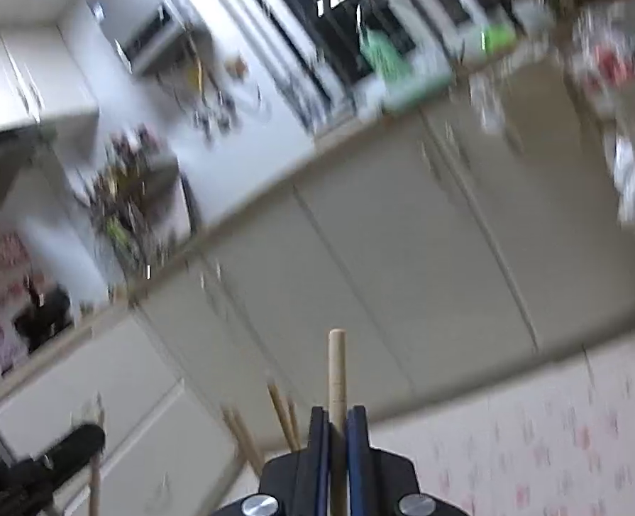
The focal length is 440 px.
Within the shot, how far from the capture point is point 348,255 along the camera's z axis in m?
1.126

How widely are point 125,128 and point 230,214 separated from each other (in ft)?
3.457

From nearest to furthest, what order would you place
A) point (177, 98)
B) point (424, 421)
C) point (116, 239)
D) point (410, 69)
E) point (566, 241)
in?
point (566, 241)
point (424, 421)
point (410, 69)
point (177, 98)
point (116, 239)

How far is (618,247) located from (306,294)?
82.7cm

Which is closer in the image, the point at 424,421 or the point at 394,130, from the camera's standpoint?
the point at 394,130

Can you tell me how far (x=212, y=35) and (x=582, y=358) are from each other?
5.725 feet

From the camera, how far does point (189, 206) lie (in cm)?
182.5

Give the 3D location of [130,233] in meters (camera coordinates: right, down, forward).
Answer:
(-0.827, -0.128, 1.819)

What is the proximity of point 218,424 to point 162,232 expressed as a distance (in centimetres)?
85.1

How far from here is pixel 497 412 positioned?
101.0 cm

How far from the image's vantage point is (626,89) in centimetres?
55.8

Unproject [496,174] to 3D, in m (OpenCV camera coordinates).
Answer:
(0.399, -0.196, 0.918)

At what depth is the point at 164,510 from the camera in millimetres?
1136

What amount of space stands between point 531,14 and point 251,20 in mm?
1089

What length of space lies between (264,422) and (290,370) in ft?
0.911

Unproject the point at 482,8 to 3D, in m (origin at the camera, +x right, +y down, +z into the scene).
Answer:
(0.551, -0.894, 1.269)

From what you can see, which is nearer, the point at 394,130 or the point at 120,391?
the point at 394,130

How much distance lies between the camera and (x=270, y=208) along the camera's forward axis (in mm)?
1154

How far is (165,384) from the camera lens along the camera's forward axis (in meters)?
1.403

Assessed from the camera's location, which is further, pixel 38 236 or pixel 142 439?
pixel 38 236

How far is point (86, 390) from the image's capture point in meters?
1.143

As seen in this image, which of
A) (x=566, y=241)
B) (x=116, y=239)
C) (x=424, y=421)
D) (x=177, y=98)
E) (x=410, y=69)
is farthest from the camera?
(x=116, y=239)

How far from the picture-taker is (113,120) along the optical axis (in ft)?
6.111
